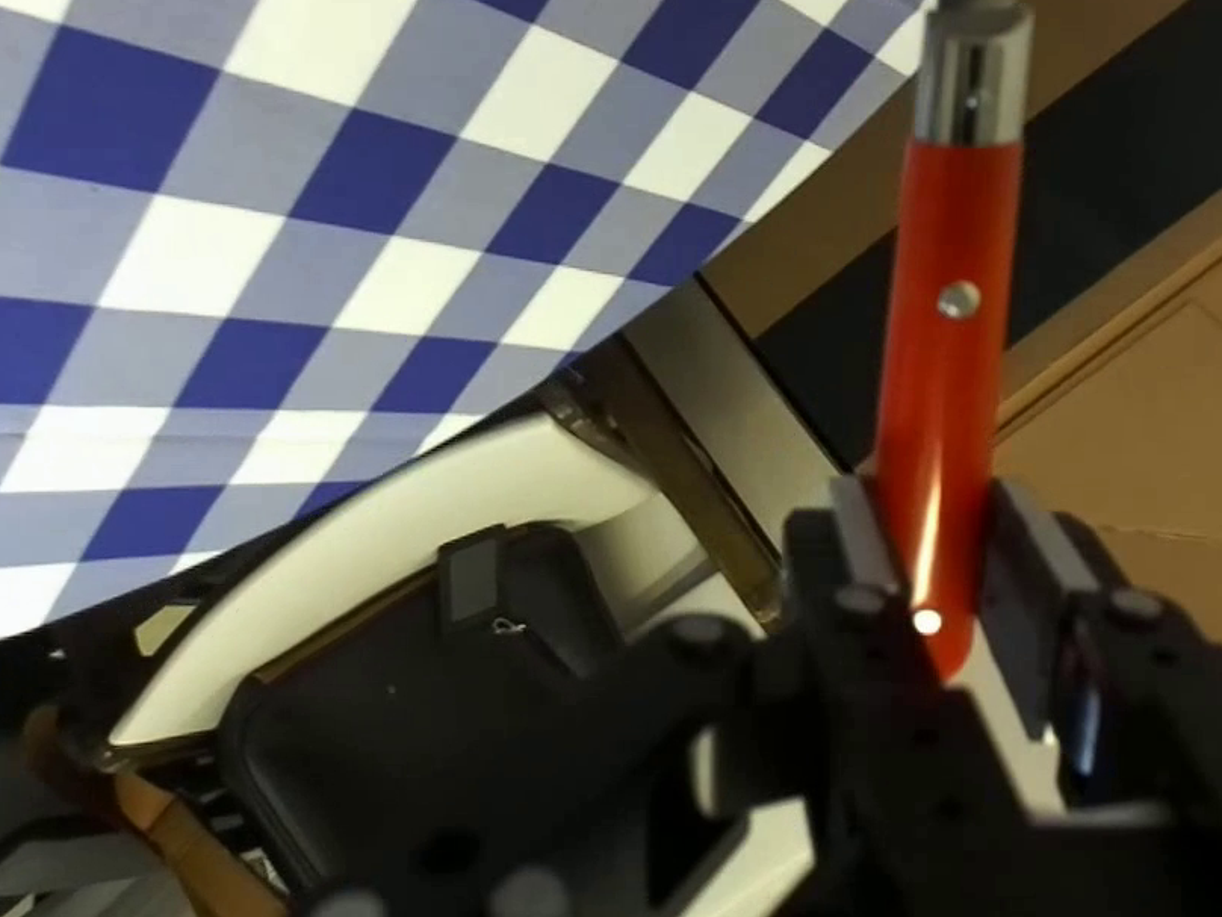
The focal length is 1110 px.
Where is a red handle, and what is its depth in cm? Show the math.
Position in the image: (959, 179)
Opposite edges: (880, 399), (996, 412)
Size in pixels = √((996 − 880)² + (412 − 399)²) = 117 px
Actual size ≈ 1.6 cm
Depth = focal length × actual size ÷ size in pixels = 1110 × 1.6 ÷ 117 = 15.2 cm
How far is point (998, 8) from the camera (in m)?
0.136
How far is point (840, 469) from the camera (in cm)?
92.3
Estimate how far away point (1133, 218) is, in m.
0.891
